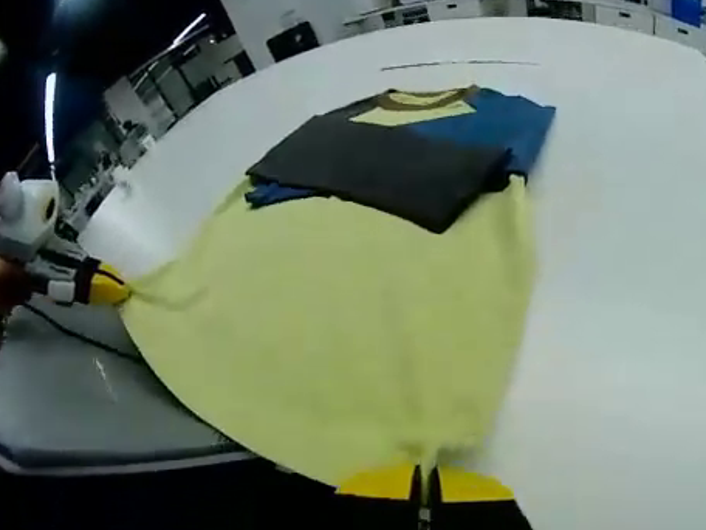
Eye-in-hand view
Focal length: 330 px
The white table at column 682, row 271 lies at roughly 0.122 meters from the camera.
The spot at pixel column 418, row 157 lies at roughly 0.271 meters from the camera.
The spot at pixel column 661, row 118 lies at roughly 0.216 meters from the camera.
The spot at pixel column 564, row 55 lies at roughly 0.396 meters from the camera.
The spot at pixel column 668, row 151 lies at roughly 0.185 meters from the camera.
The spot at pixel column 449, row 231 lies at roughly 0.210 meters from the camera.
